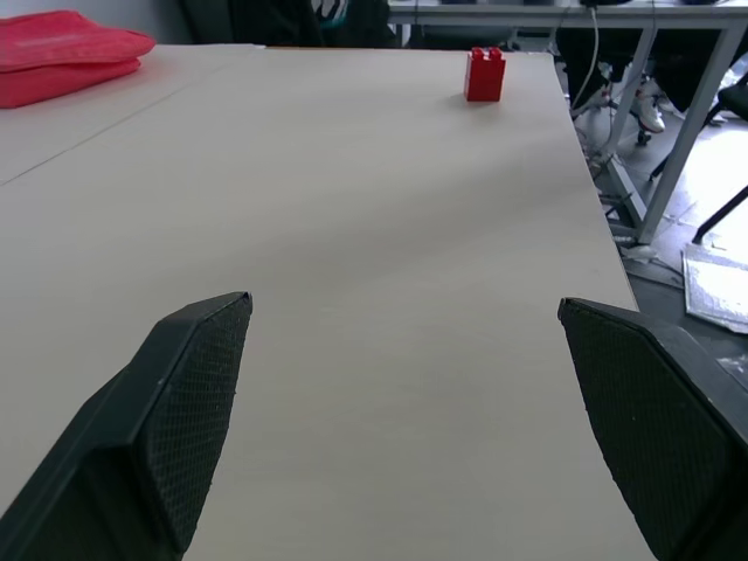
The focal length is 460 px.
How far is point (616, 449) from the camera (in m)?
0.08
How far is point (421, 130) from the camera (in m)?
0.40
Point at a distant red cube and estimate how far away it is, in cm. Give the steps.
Pixel: (485, 75)
Edge pixels: (467, 72), (503, 76)
Apparent size = √((503 − 467)² + (76 − 72)²) = 36 px
Actual size ≈ 3.6 cm
Distance = focal length × actual size ÷ apparent size = 460 × 3.6 ÷ 36 = 46.0 cm
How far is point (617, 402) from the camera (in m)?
0.08
